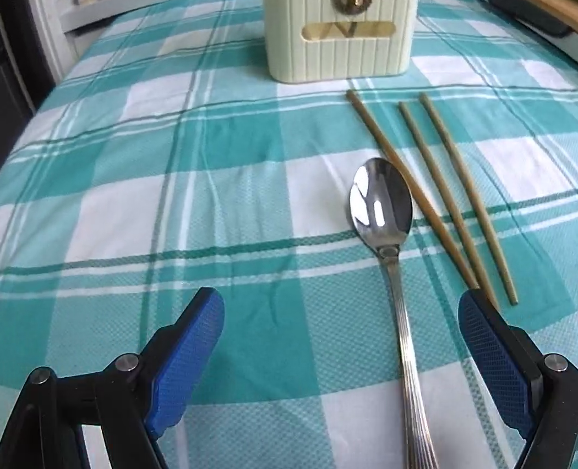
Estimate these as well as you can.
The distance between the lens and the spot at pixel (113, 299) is 19.6cm.
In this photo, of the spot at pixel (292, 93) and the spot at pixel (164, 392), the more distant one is the spot at pixel (292, 93).
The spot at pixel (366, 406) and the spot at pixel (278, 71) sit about 31.2cm from each other.
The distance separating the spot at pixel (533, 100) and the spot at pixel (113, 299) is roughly 45.7cm.
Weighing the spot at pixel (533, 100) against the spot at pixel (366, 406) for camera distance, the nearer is the spot at pixel (366, 406).
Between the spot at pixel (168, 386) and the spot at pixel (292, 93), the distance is 30.1cm.
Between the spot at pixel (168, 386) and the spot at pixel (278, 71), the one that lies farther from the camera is the spot at pixel (278, 71).
